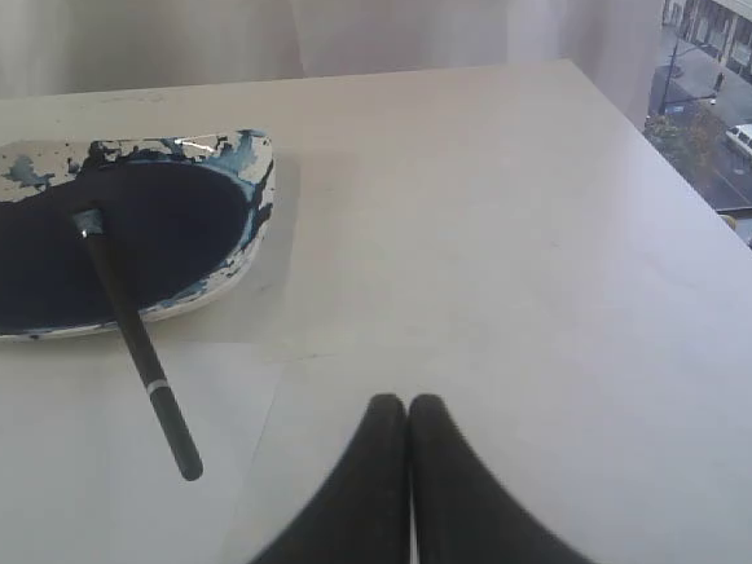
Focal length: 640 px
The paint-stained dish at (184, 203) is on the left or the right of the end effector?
Left
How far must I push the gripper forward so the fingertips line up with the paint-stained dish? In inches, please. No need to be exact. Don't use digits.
Fourteen inches
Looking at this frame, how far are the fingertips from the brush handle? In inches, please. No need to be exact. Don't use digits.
Fifteen inches
